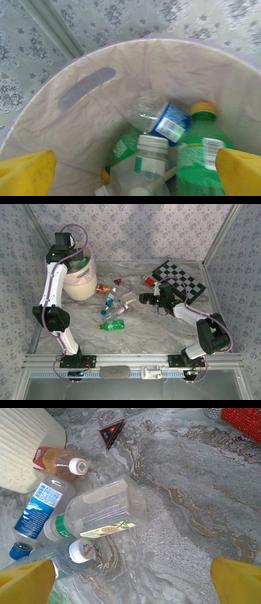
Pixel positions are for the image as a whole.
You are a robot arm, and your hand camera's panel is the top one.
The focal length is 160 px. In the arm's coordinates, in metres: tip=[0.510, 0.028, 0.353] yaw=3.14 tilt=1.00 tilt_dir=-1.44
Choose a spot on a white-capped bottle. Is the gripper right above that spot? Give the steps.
White-capped bottle: at (151, 157)
Where the gripper would land: (155, 177)
Error right in the picture ≈ -0.002 m
Error up in the picture ≈ 0.023 m
Picture right, in the arm's axes = (cos(yaw), sin(yaw)) = (cos(3.14), sin(3.14)) = (-1.000, 0.002)
Picture up, in the arm's axes = (-sin(yaw), cos(yaw)) = (-0.002, -1.000)
Move = error right * picture right + error up * picture up = -0.002 * (-1.000, 0.002) + 0.023 * (-0.002, -1.000) = (0.002, -0.023) m
Target = tip + move = (0.510, 0.028) + (0.002, -0.023) = (0.512, 0.005) m
Distance to move = sqrt(0.002^2 + (-0.023)^2) = 0.023 m
Lined up (within 0.02 m)? 0.023 >= 0.02, so no
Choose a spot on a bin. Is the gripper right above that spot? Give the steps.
Bin: at (134, 65)
Where the gripper would land: (155, 177)
Error right in the picture ≈ -0.012 m
Error up in the picture ≈ 0.127 m
Picture right, in the arm's axes = (cos(yaw), sin(yaw)) = (cos(3.14), sin(3.14)) = (-1.000, 0.002)
Picture up, in the arm's axes = (-sin(yaw), cos(yaw)) = (-0.002, -1.000)
Move = error right * picture right + error up * picture up = -0.012 * (-1.000, 0.002) + 0.127 * (-0.002, -1.000) = (0.012, -0.127) m
Target = tip + move = (0.510, 0.028) + (0.012, -0.127) = (0.522, -0.099) m
Distance to move = sqrt(0.012^2 + (-0.127)^2) = 0.128 m
Lined up (within 0.02 m)? 0.128 >= 0.02, so no
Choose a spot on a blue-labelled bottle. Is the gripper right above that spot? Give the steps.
Blue-labelled bottle: at (167, 122)
Where the gripper would land: (155, 177)
Error right in the picture ≈ 0.022 m
Error up in the picture ≈ 0.065 m
Picture right, in the arm's axes = (cos(yaw), sin(yaw)) = (cos(3.14), sin(3.14)) = (-1.000, 0.002)
Picture up, in the arm's axes = (-sin(yaw), cos(yaw)) = (-0.002, -1.000)
Move = error right * picture right + error up * picture up = 0.022 * (-1.000, 0.002) + 0.065 * (-0.002, -1.000) = (-0.022, -0.065) m
Target = tip + move = (0.510, 0.028) + (-0.022, -0.065) = (0.488, -0.037) m
Distance to move = sqrt((-0.022)^2 + (-0.065)^2) = 0.069 m
Lined up (within 0.02 m)? 0.069 >= 0.02, so no
